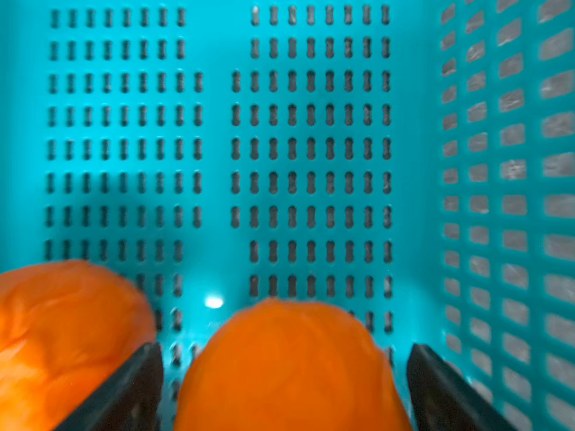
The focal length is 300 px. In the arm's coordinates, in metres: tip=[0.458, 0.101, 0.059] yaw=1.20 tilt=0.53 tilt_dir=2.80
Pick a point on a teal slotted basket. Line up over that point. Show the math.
Teal slotted basket: at (524, 150)
Going straight down, the gripper lands at: (293, 308)
Offset right in the image: about 0.079 m
Offset up in the image: about 0.064 m
Image right, in the arm's axes = (cos(yaw), sin(yaw)) = (cos(1.20), sin(1.20)) = (0.362, 0.932)
Image up, in the arm's axes = (-sin(yaw), cos(yaw)) = (-0.932, 0.362)
Move = offset right * image right + offset up * image up = 0.079 * (0.362, 0.932) + 0.064 * (-0.932, 0.362) = (-0.031, 0.097) m
New position = tip + move = (0.458, 0.101) + (-0.031, 0.097) = (0.427, 0.198) m
Length of the move = sqrt((-0.031)^2 + 0.097^2) = 0.102 m
Lined up to begin with (within 0.02 m)? 0.102 >= 0.02, so no
